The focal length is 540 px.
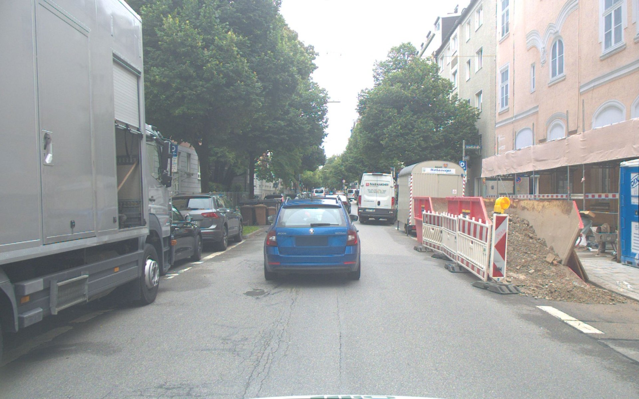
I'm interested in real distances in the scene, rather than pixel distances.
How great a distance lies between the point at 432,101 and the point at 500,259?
26994 millimetres

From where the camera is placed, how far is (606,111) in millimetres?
16798

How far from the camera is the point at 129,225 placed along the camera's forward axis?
735 centimetres

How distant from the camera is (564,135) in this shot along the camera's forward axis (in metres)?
19.8

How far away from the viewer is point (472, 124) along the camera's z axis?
115 ft

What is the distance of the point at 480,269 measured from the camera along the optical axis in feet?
32.5

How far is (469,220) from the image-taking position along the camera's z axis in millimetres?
10804

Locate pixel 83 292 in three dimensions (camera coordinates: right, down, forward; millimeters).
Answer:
(-2415, 914, 5370)

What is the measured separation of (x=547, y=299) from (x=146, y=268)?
616cm

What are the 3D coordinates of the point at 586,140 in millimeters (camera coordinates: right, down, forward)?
(8062, -1637, 16548)

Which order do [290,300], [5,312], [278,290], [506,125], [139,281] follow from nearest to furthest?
[5,312] → [139,281] → [290,300] → [278,290] → [506,125]

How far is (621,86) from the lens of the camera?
52.4ft

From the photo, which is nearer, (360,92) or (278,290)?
(278,290)

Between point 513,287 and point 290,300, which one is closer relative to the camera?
point 290,300

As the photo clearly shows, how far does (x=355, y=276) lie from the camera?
9.48 metres

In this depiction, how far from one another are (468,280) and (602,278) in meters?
2.76

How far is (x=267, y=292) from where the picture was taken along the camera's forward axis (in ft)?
28.0

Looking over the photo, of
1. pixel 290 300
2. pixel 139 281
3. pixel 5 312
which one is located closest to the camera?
pixel 5 312

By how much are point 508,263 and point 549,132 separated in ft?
45.1

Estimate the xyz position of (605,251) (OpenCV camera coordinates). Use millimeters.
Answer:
(7388, 1400, 14153)

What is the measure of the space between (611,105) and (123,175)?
14.9m

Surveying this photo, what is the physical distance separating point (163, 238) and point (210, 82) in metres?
10.4

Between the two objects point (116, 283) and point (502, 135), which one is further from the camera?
point (502, 135)
